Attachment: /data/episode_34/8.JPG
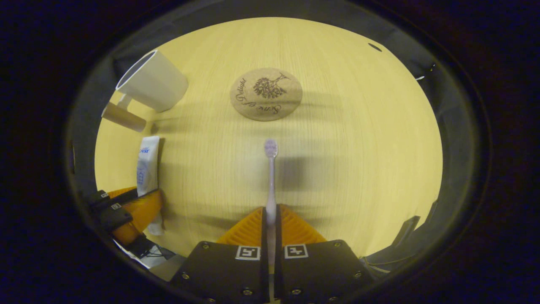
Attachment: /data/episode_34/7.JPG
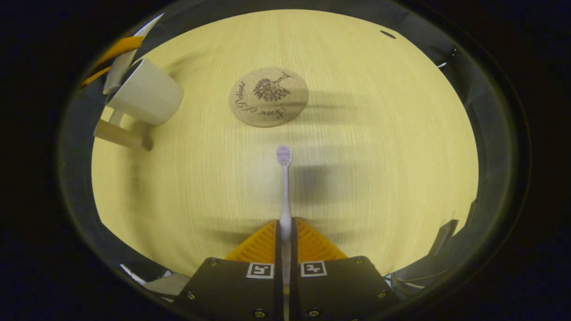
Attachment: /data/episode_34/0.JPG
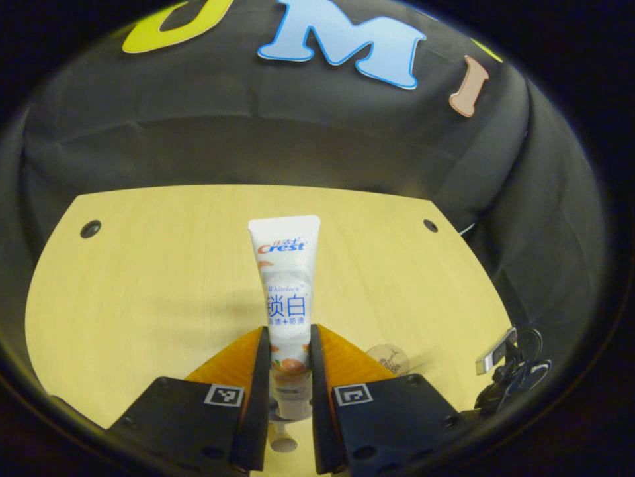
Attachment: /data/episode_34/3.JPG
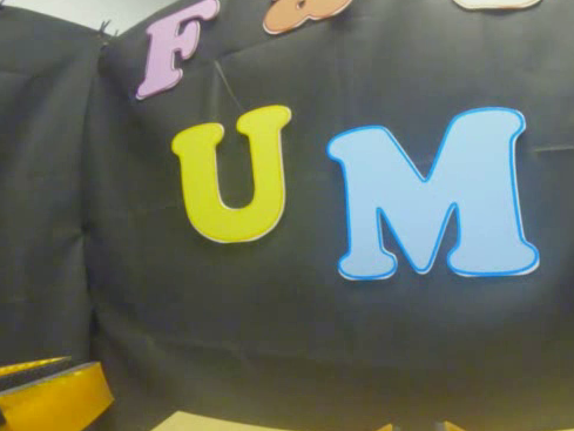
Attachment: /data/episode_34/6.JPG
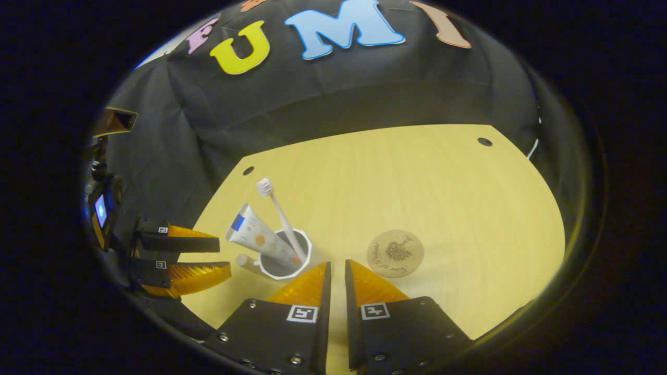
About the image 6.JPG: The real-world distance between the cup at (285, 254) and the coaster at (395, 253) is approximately 15.3 centimeters.
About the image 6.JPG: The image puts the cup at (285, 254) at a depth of 18.6 centimeters.
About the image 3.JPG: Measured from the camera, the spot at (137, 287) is 86.7 centimeters away.
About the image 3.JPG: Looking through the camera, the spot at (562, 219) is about 45.6 centimeters away.
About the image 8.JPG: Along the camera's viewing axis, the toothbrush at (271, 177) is 14.9 centimeters out.
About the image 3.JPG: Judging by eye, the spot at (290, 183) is 67.3 centimeters from the camera.
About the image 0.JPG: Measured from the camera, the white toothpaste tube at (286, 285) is 11.0 centimeters away.
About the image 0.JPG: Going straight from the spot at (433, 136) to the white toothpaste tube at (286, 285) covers 73.6 centimeters.
